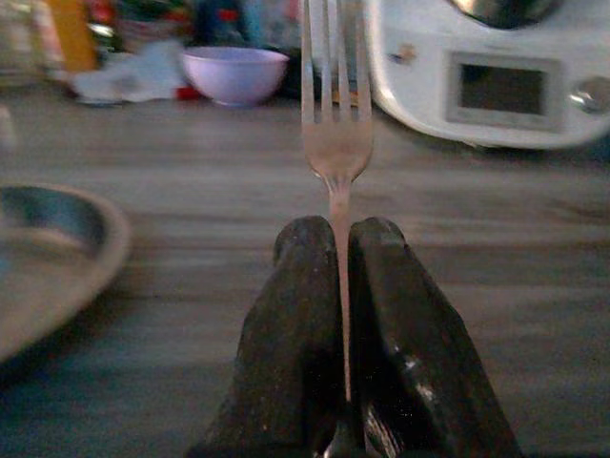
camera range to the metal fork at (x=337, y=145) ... 0.123 m
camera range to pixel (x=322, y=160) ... 0.123 m
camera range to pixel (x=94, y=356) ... 0.145 m
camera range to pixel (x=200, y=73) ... 0.493 m
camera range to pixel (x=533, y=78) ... 0.387 m
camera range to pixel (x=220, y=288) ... 0.186 m
